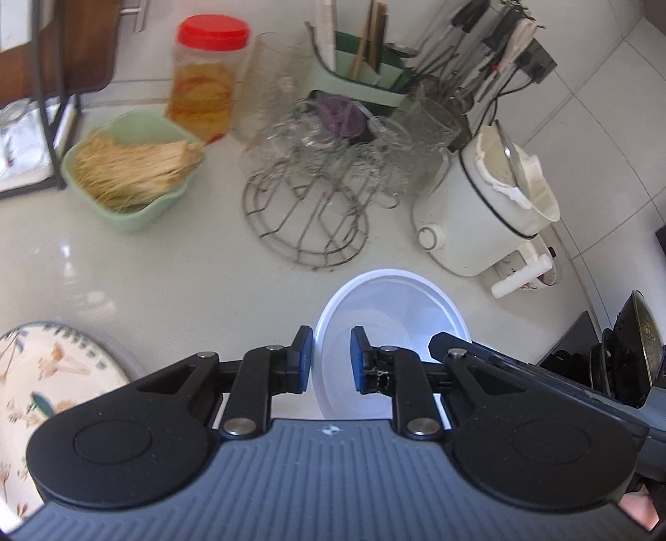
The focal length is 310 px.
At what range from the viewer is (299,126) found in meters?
0.295

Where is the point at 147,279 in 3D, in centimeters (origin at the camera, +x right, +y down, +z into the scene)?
(-18.1, 1.8, 26.8)

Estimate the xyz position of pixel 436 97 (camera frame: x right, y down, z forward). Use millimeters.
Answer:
(183, -290, 477)

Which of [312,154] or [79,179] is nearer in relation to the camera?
[79,179]

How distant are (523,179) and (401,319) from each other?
27.3cm

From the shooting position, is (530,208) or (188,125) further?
(188,125)

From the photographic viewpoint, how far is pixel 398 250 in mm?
434

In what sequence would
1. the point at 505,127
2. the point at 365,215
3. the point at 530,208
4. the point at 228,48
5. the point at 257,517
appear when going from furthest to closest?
1. the point at 505,127
2. the point at 365,215
3. the point at 530,208
4. the point at 228,48
5. the point at 257,517

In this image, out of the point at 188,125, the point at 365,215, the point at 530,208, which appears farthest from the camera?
the point at 365,215

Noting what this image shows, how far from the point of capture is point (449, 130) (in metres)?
0.379

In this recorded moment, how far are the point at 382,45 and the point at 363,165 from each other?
0.568 ft

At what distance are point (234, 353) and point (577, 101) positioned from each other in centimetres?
109.3

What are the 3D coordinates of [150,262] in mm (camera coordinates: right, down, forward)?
(-183, 1, 277)

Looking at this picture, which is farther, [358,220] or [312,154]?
[358,220]

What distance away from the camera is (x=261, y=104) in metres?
0.368

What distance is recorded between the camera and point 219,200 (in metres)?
0.349

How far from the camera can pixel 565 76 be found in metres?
0.569

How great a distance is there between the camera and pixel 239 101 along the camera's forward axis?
0.375 metres

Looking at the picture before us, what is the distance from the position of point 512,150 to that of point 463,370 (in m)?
0.357

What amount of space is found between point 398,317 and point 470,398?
149 mm

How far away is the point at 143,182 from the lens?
24.5cm

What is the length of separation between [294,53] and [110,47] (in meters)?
0.234

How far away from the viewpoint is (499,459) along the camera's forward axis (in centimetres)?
4.5
